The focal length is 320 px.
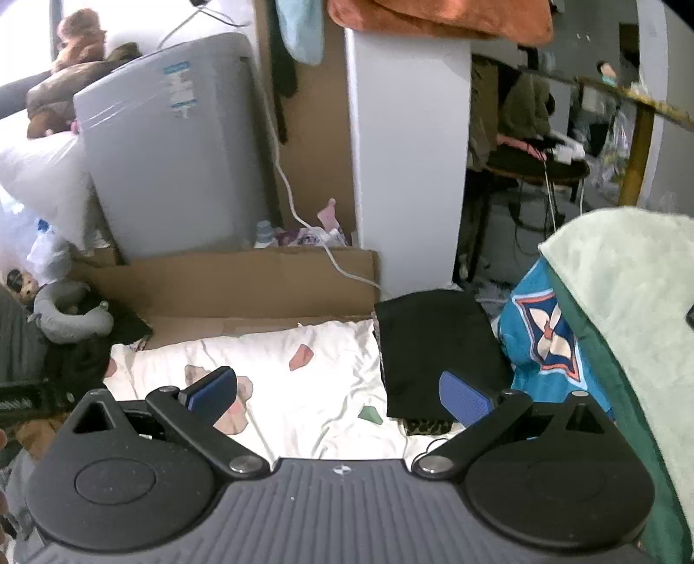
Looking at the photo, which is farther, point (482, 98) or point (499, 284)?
point (499, 284)

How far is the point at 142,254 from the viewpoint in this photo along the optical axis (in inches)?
32.83

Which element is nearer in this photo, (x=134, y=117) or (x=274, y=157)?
(x=134, y=117)

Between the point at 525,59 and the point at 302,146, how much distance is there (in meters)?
2.672

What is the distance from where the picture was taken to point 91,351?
0.665 metres

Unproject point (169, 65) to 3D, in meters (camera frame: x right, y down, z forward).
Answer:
(-0.402, -0.524, 0.514)

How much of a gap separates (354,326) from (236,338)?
322 millimetres

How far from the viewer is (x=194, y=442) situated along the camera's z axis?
61mm

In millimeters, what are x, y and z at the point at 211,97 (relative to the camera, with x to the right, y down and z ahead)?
(-309, -456, 598)

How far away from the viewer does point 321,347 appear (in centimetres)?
79.0

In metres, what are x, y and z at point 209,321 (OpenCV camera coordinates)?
(-0.412, 0.082, 0.917)

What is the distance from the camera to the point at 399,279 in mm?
811

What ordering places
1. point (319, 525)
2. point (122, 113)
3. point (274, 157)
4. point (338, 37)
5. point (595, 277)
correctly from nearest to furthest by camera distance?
point (319, 525) → point (595, 277) → point (122, 113) → point (338, 37) → point (274, 157)

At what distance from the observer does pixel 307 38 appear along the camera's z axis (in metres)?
0.614

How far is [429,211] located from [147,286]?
0.839m

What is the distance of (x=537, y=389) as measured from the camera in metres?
0.473

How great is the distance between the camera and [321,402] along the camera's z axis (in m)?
0.670

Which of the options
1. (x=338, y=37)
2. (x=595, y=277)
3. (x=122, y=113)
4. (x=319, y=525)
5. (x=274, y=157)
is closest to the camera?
(x=319, y=525)

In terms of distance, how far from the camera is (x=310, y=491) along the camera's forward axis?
0.049 m

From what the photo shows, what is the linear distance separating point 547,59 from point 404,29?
290.0 centimetres

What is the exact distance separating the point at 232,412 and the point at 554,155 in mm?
1090

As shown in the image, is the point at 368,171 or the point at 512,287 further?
the point at 512,287

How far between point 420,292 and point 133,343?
2.734 feet
